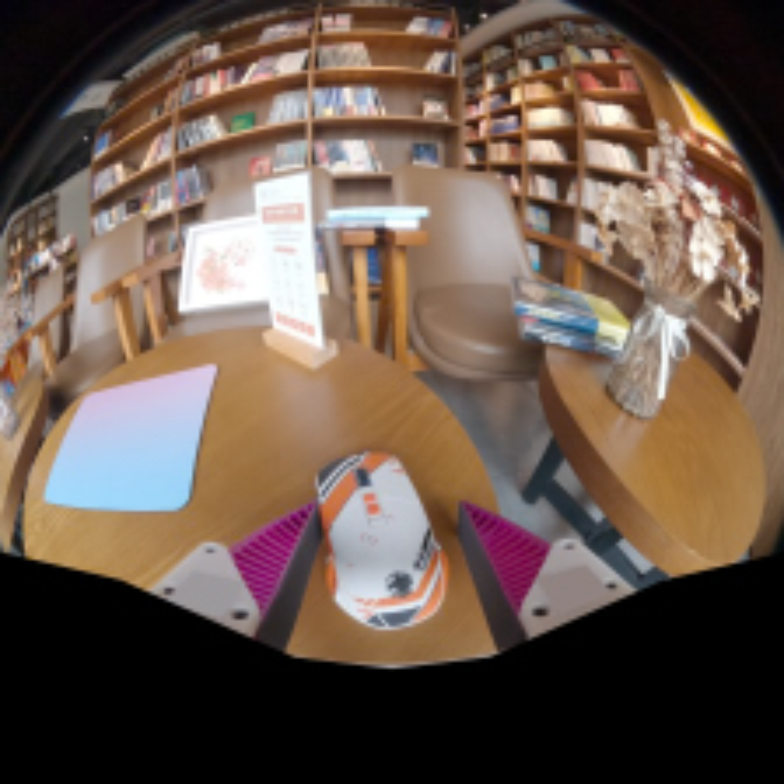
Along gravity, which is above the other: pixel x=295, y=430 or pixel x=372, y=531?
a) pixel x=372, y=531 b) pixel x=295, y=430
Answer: a
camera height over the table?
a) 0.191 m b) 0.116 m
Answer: a
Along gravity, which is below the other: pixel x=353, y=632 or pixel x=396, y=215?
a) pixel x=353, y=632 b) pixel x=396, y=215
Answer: a
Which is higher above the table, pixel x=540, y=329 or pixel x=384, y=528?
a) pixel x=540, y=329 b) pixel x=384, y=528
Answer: b
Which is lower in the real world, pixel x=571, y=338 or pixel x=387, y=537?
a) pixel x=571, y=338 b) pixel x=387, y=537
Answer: a
